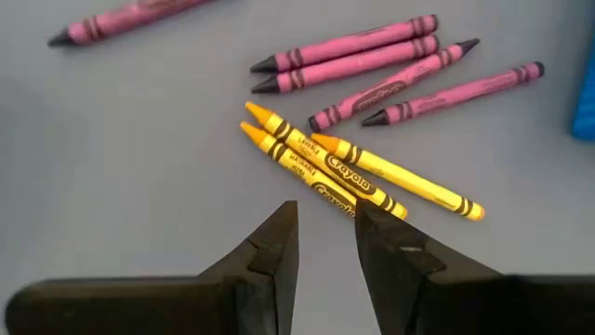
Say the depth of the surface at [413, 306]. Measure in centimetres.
6.6 centimetres.

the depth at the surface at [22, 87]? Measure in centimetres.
14.3 centimetres.

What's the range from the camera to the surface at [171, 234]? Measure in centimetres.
14.8 centimetres.

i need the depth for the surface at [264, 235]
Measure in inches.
3.0 inches.

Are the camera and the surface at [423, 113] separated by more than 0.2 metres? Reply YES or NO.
NO.

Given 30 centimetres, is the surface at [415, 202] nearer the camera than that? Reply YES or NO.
YES.

